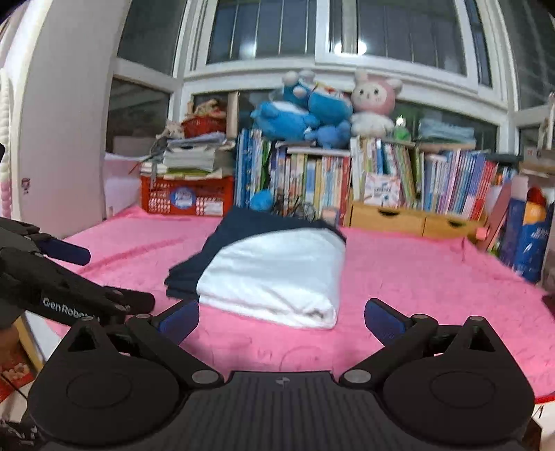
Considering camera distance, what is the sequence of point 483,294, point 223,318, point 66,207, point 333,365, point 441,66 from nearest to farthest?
point 333,365 → point 223,318 → point 483,294 → point 66,207 → point 441,66

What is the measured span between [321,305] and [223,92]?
98.3 centimetres

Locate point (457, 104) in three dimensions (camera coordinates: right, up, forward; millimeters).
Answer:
(670, 521, 734)

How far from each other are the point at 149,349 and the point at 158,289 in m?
0.322

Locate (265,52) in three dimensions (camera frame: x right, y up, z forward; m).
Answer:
(-0.073, 0.809, 0.908)

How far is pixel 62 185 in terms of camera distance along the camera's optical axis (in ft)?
1.661

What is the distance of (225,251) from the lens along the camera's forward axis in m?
0.381

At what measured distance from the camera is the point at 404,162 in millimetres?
749

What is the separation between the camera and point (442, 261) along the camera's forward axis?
0.552 meters

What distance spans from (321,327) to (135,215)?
0.745m

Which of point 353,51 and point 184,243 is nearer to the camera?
point 184,243

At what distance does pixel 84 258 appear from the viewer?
0.676 feet

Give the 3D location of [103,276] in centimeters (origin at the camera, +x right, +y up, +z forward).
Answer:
(-29.9, -5.9, 35.9)

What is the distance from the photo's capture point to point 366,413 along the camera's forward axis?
4.4 centimetres

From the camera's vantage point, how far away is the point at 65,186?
0.519 metres

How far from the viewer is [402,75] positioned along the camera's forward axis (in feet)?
2.413

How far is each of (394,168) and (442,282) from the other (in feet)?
1.491

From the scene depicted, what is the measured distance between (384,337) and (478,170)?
0.856 m

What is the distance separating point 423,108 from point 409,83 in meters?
0.109

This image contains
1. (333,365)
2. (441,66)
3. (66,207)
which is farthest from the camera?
(441,66)

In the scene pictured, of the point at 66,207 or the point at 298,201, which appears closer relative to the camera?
the point at 66,207

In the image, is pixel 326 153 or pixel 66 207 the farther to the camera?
pixel 326 153

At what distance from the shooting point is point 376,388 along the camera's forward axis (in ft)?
0.178
